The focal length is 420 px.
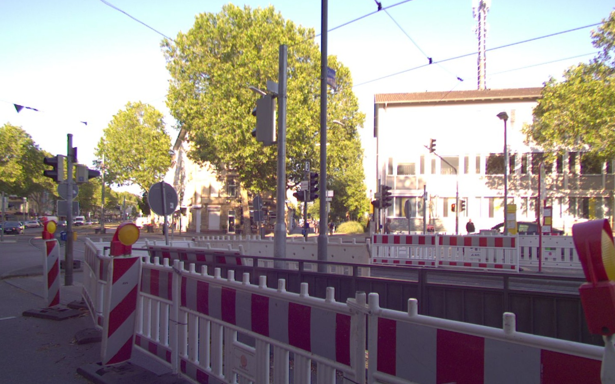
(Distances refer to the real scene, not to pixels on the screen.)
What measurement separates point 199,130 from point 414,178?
71.5 feet

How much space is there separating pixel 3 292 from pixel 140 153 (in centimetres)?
5158

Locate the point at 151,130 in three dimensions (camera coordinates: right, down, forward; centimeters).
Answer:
(-2280, -873, 6125)

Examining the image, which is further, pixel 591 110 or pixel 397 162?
pixel 397 162

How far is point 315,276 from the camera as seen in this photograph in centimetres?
646

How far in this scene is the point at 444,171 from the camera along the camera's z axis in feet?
134

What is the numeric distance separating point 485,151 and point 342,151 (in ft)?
49.9

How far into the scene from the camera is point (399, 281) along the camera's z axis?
11.1m

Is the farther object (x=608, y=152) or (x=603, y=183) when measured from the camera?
(x=603, y=183)

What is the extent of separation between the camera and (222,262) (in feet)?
18.2

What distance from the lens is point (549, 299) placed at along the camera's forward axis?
847 cm

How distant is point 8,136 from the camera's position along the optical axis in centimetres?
6406

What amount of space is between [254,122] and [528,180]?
122ft

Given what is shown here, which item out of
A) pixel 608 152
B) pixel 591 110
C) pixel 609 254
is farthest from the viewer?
pixel 608 152

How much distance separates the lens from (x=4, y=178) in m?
61.9

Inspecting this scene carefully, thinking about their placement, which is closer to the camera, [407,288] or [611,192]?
[407,288]

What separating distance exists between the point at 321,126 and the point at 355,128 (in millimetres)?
41684

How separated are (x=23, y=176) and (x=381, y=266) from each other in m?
77.1

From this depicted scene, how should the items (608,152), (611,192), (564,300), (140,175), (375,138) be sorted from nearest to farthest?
1. (564,300)
2. (608,152)
3. (611,192)
4. (375,138)
5. (140,175)

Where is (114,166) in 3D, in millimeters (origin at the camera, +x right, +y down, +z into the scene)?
(-27385, -3551, 58737)

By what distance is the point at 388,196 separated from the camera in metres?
21.1

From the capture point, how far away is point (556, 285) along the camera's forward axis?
10296 millimetres

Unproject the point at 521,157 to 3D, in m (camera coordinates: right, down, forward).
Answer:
(18.43, -2.83, 37.49)
